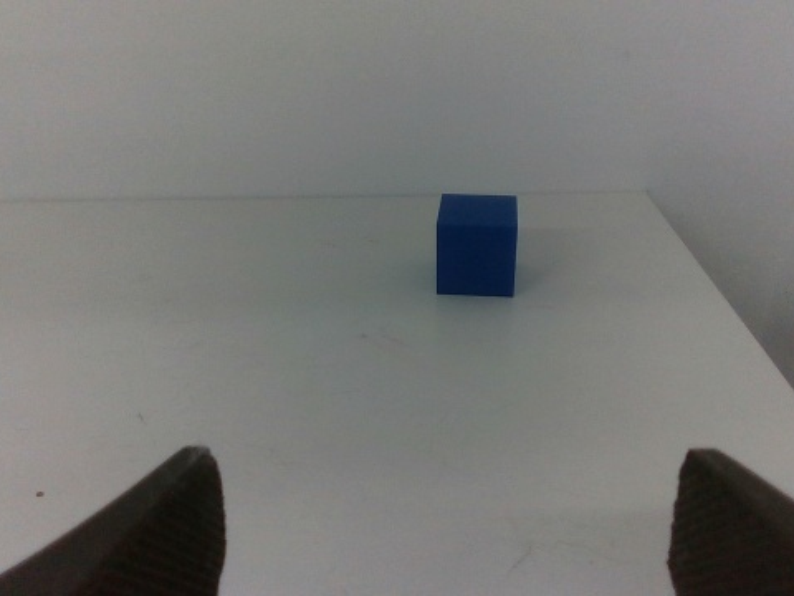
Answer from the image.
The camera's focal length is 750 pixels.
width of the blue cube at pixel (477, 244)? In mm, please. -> Edge to edge, the blue cube at pixel (477, 244) spans 49 mm.
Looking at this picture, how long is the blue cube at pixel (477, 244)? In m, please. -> The longest measurement of the blue cube at pixel (477, 244) is around 0.070 m.
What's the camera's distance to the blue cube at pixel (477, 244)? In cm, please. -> The blue cube at pixel (477, 244) sits 46.7 cm from the camera.
